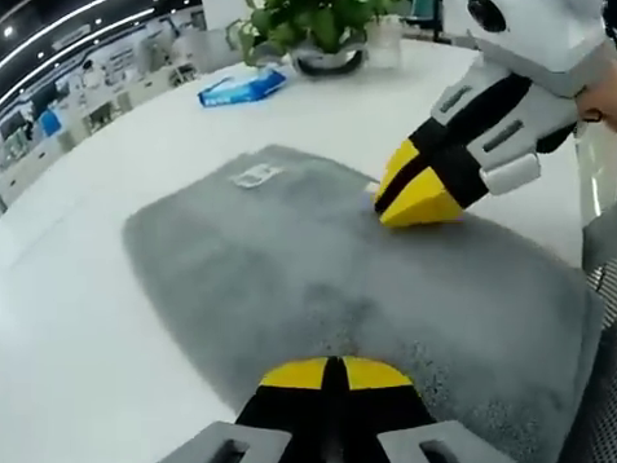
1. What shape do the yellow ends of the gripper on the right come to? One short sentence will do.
They taper to a blunt point, like a wedge.
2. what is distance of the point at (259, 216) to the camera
0.219 m.
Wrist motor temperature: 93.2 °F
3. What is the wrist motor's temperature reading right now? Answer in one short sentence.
The wrist motor temperature reads 93.2 °F.
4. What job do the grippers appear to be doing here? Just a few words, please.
Handling or folding a cloth
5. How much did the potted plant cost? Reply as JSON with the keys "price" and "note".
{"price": null, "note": "The photo can't show what the plant cost."}
